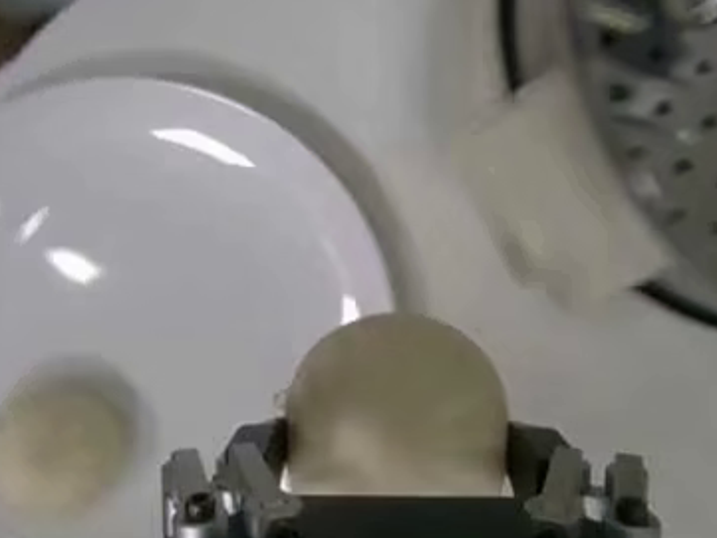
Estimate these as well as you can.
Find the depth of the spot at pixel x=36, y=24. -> It's roughly 0.978 m from the lens.
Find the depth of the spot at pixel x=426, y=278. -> It's roughly 0.442 m from the lens.
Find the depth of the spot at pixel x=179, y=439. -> It's roughly 0.417 m from the lens.
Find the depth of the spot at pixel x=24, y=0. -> It's roughly 0.923 m from the lens.
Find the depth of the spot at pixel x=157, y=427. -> It's roughly 0.415 m from the lens.
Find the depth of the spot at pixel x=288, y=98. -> It's roughly 0.424 m from the lens.
